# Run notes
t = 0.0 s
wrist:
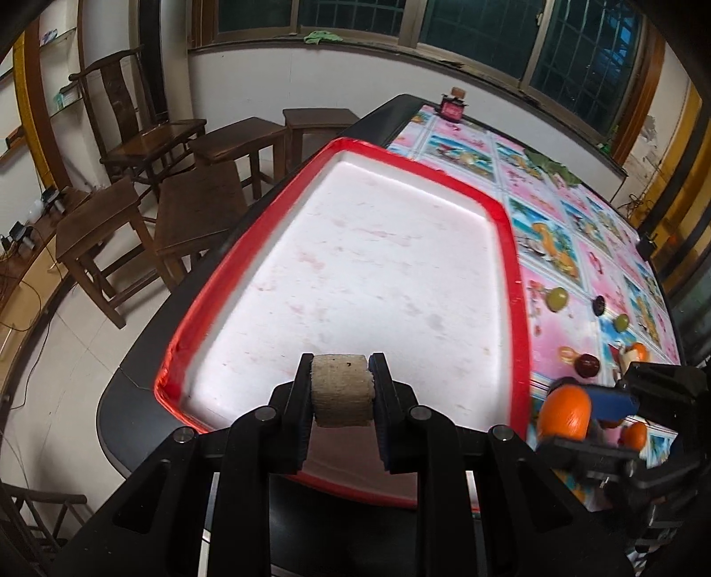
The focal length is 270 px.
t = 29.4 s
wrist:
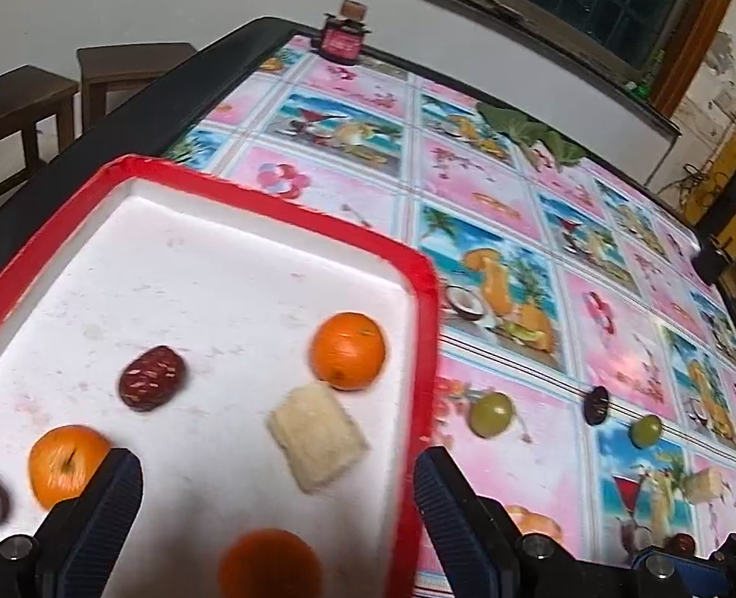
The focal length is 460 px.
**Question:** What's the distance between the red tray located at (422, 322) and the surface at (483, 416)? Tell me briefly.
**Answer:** Around 0.063m.

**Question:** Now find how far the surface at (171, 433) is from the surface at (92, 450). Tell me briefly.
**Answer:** Straight line: 0.047m.

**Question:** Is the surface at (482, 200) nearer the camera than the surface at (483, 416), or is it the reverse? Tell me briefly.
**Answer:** Looks like the surface at (483, 416).

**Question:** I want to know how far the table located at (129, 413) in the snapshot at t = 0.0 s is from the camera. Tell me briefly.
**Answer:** Approximately 0.123m.

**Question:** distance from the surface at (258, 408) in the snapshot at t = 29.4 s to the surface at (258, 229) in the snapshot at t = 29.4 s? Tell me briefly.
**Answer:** Around 0.119m, point to point.

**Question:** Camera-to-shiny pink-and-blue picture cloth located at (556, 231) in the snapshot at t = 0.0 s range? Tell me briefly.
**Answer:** I'd say 0.317m.

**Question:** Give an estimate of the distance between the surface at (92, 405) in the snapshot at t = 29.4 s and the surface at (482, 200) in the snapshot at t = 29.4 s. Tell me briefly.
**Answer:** 0.370m or so.

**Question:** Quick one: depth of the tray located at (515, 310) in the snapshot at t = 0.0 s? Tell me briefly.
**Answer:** Maybe 0.193m.

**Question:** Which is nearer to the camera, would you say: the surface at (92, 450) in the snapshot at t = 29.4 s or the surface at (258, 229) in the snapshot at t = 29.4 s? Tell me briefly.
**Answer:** the surface at (92, 450) in the snapshot at t = 29.4 s

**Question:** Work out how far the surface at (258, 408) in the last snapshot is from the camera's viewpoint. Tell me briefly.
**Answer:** 0.198m, roughly.

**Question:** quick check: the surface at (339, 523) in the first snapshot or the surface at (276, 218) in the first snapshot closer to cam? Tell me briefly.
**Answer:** The surface at (339, 523) in the first snapshot.

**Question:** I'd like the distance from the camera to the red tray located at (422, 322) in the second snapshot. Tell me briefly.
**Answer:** It's roughly 0.259m from the lens.

